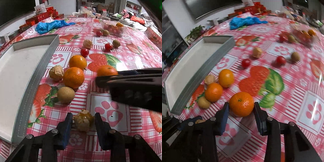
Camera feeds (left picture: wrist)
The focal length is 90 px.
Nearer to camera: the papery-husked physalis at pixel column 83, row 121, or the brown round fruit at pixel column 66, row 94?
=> the papery-husked physalis
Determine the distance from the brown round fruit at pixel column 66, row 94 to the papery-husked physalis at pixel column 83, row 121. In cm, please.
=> 4.7 cm
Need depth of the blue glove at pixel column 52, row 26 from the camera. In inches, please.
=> 12.0 in
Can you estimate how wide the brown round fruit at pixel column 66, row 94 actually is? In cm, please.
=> 2.7 cm
